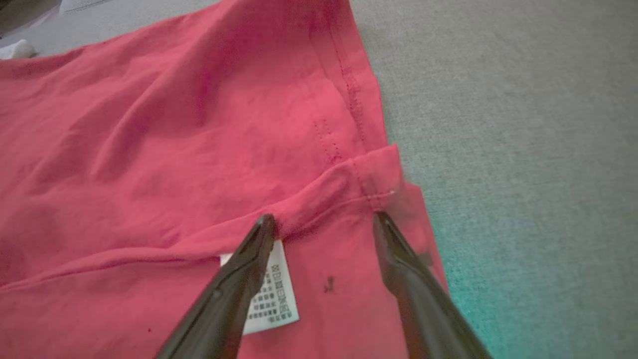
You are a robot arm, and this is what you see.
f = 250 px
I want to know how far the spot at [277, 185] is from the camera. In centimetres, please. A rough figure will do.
about 11 centimetres
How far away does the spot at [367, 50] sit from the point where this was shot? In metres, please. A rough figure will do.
about 0.15 metres
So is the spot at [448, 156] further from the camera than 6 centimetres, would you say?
yes
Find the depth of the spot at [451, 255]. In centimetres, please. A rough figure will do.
about 10 centimetres
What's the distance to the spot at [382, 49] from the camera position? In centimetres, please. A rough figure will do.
about 15 centimetres
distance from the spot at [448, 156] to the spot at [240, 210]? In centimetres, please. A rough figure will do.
about 10 centimetres
